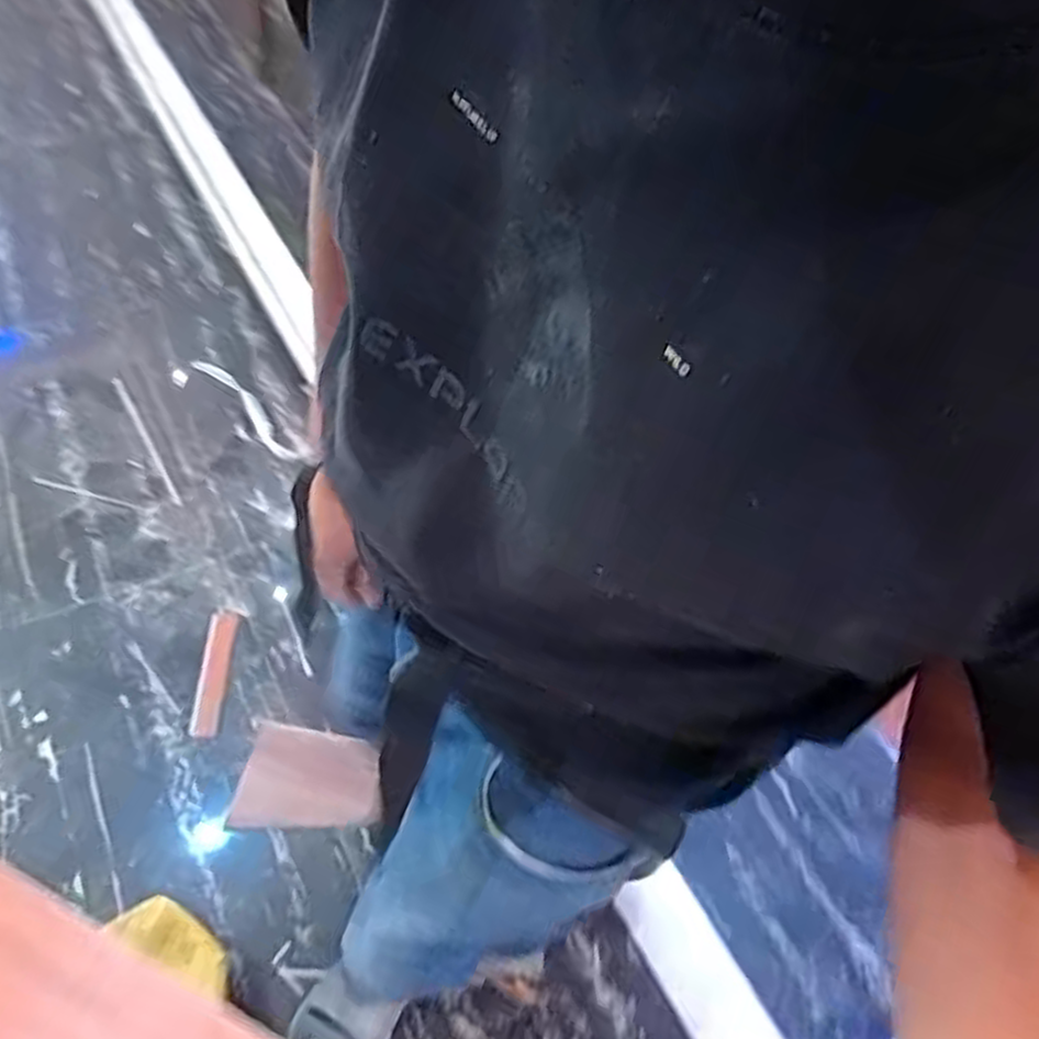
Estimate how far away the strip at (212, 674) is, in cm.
146.7
